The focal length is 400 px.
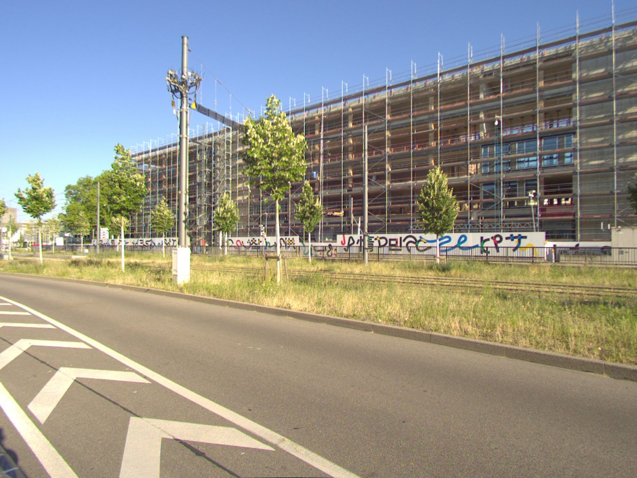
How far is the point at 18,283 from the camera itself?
16001 mm

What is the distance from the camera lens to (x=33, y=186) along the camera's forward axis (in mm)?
23493

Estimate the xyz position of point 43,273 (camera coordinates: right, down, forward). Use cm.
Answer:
(-1413, 172, 1955)

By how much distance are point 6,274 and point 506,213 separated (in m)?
42.0

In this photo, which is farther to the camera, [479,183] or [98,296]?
[479,183]

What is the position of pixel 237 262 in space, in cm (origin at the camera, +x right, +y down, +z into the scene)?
(-697, 193, 3347)

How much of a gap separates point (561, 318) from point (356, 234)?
43.9 meters

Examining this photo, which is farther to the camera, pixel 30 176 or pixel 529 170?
pixel 529 170

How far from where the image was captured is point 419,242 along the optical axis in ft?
130

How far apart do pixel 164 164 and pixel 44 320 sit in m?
76.7

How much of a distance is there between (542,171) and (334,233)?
24.3 meters

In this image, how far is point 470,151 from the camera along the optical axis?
4540 cm

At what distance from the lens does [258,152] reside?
11822 millimetres

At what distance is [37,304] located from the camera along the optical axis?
9597 millimetres

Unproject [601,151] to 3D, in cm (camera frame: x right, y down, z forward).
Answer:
(2533, -763, 3744)

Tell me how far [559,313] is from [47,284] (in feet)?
56.7

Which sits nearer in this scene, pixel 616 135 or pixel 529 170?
pixel 616 135

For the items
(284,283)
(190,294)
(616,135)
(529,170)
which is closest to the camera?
(190,294)

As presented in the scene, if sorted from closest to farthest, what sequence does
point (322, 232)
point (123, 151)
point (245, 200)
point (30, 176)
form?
point (123, 151) → point (30, 176) → point (322, 232) → point (245, 200)

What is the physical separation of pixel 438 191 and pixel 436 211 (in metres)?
1.19

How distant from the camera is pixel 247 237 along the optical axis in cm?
6292

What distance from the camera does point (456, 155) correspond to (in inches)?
1862

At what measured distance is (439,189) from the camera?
2524 cm
